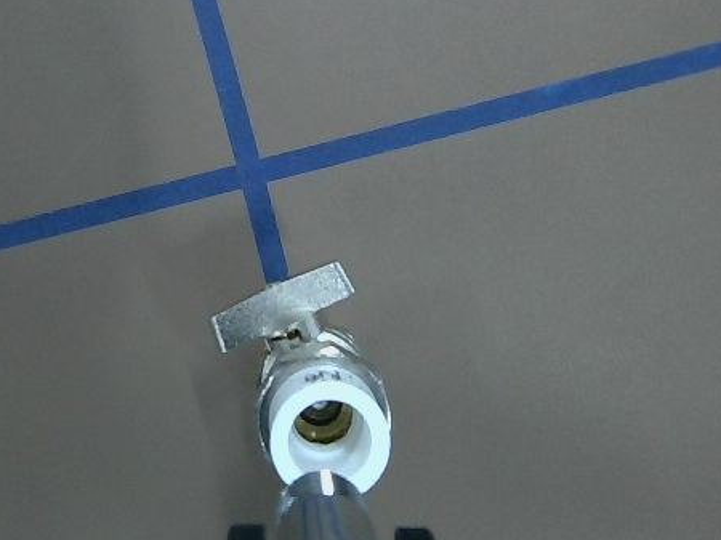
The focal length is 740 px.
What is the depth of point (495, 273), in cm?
29.9
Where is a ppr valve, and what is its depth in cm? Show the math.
Pixel: (324, 409)
Edges: (258, 409), (373, 368)
Size in pixels = √((373 − 258)² + (409 − 368)²) = 122 px
Actual size ≈ 3.7 cm
Distance from the camera = focal length × actual size / size in pixels = 740 × 3.7 / 122 = 22.4 cm
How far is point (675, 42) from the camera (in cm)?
29.9
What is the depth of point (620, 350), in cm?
29.9
